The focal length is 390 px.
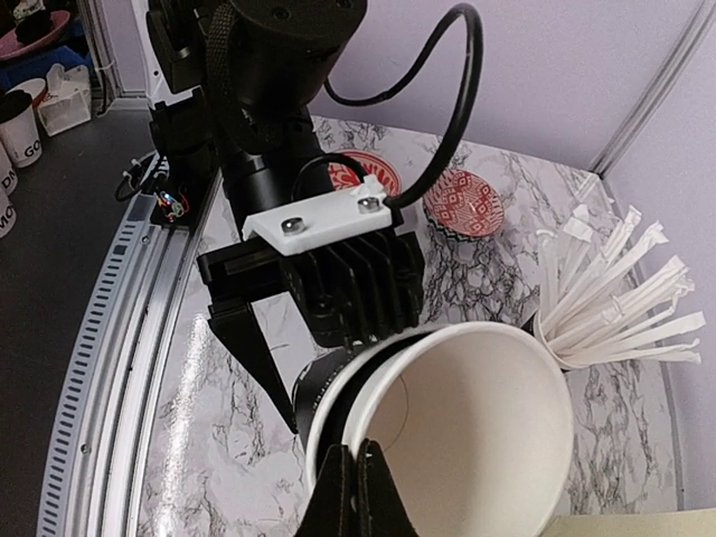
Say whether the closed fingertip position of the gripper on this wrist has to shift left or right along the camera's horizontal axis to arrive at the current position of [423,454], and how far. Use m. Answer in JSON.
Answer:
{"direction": "right", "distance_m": 0.031}

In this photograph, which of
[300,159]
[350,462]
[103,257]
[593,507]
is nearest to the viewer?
[350,462]

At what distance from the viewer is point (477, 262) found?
0.51 metres

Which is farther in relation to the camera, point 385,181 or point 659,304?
point 385,181

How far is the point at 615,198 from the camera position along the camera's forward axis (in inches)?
25.93

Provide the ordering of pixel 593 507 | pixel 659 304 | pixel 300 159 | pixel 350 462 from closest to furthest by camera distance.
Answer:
1. pixel 350 462
2. pixel 300 159
3. pixel 659 304
4. pixel 593 507

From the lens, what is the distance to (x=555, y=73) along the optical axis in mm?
559

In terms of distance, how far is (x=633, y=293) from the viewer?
308 mm

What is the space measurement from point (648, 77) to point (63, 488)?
109.7 centimetres

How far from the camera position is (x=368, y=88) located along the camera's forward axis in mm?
624

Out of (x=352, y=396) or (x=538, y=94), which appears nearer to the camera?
(x=352, y=396)

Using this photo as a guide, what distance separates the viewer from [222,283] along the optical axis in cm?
18.1

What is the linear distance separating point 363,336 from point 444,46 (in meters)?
0.60

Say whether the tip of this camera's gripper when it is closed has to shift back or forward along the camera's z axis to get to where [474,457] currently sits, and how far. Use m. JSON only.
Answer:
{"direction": "forward", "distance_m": 0.044}

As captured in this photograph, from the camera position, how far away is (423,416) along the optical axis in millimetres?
155

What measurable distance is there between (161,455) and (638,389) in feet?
2.06

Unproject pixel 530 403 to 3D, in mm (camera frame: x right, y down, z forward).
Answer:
(64, 49, 121)

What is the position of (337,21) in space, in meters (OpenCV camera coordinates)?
(-0.004, -0.089, 0.122)

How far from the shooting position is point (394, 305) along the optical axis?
106 millimetres

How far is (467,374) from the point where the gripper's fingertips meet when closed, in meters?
0.06

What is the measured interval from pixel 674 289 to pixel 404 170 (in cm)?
42.1

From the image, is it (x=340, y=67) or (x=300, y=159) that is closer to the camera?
(x=300, y=159)

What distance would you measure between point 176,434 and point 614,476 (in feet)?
1.76

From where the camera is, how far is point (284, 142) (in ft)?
0.60

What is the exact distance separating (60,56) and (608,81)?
1.06m

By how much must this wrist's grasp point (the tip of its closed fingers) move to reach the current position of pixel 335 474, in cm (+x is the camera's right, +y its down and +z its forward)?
(-0.4, -0.6, -1.7)

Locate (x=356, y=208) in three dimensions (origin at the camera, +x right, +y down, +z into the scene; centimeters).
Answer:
(0.2, -1.9, 12.5)
